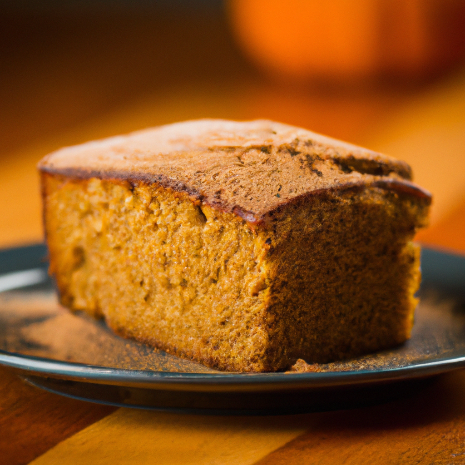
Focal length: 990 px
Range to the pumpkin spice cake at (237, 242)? I'd say 26.0 centimeters.
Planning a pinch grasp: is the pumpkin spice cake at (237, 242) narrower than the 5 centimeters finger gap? no
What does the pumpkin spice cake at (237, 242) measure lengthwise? I'd say 10.5 centimeters.
